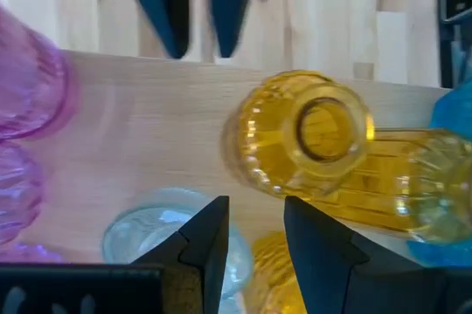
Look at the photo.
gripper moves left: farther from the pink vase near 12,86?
no
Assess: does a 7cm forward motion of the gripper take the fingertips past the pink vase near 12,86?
yes
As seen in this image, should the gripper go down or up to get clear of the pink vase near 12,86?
down
